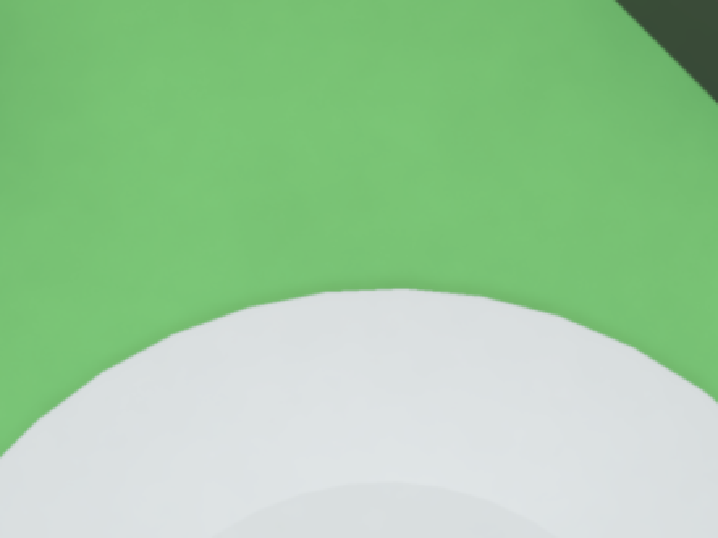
**Find the distance between the spot at 350,504 and the spot at 183,428.
Options: 3.1 centimetres | 4.5 centimetres | 6.6 centimetres | 2.1 centimetres**
4.5 centimetres

**What's the z-distance of the spot at 92,296 from the camera?
Options: 29.5 centimetres | 65.9 centimetres | 19.8 centimetres | 44.1 centimetres**
44.1 centimetres

**Is the spot at 228,86 nearer than 19 centimetres to the camera or not?
Options: No | Yes**
No

**Is it the case that the spot at 581,105 lies farther from the camera than the spot at 350,504?
Options: No | Yes**
Yes

